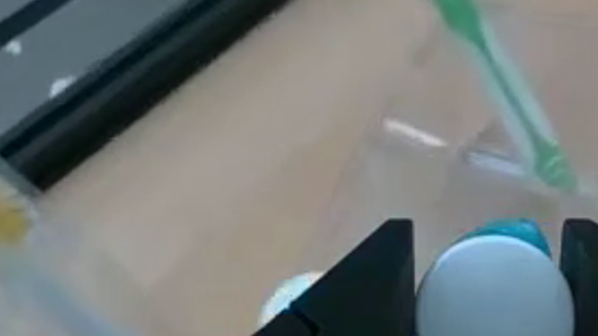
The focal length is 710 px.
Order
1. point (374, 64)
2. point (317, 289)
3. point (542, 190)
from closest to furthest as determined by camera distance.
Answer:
point (317, 289), point (542, 190), point (374, 64)

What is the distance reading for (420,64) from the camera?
292mm

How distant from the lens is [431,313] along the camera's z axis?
0.301ft

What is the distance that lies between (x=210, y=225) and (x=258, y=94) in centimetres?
6.0

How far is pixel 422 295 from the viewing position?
9.2 cm

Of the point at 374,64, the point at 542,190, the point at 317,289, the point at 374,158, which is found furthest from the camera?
the point at 374,64

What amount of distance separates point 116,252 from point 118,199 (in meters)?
0.02

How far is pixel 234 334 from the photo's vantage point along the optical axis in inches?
9.85

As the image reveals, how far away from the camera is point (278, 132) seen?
0.948 feet

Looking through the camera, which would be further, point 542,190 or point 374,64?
point 374,64

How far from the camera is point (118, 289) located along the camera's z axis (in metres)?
0.27

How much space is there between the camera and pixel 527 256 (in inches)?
3.58

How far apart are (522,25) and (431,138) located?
0.07 metres

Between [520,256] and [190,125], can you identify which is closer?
[520,256]

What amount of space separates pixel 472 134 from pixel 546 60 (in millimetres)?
48

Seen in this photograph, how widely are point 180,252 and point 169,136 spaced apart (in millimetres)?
52

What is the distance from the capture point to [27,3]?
1636 millimetres

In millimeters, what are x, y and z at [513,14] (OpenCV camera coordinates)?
(94, -67, 296)

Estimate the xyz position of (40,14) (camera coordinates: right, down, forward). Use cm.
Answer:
(-54.6, -33.4, 161.2)

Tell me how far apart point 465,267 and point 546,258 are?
1.1cm

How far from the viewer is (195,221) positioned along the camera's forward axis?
276 millimetres

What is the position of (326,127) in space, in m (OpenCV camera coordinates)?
(0.012, -0.016, 0.286)
